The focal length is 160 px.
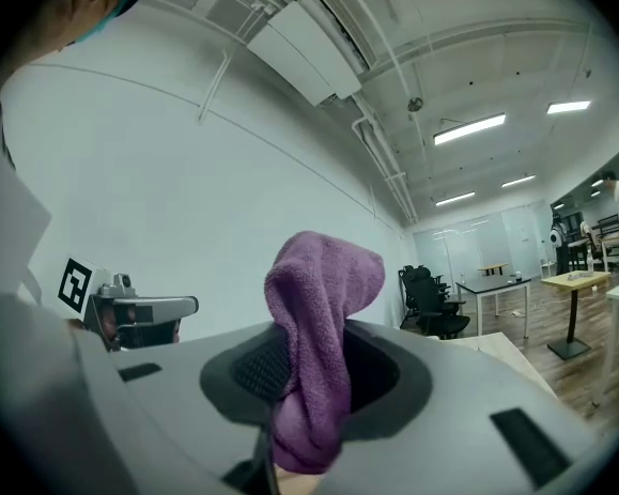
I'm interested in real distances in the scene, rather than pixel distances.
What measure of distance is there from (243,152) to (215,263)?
655 mm

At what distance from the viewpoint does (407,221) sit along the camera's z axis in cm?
518.9

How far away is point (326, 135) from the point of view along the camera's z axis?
1872 millimetres

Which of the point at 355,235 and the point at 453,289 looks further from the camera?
the point at 453,289

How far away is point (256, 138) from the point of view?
91.8 cm

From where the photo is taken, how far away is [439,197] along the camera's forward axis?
4045 millimetres

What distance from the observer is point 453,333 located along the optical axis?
4.204 feet

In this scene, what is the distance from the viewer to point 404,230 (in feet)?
17.03

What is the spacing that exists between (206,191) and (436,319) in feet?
8.49

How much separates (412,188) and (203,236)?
5.65 m

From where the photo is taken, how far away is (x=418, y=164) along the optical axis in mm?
3246

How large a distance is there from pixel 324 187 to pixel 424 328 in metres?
2.03

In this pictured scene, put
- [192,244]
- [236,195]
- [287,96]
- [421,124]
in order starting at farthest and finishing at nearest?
[421,124]
[287,96]
[236,195]
[192,244]

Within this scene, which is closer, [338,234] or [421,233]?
[338,234]

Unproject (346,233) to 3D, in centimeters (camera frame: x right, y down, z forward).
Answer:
(38.4, -14.3, 162.7)

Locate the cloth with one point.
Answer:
[319, 323]

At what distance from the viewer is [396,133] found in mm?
2415

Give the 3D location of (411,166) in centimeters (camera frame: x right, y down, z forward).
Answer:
(253.6, -203.6, 335.2)
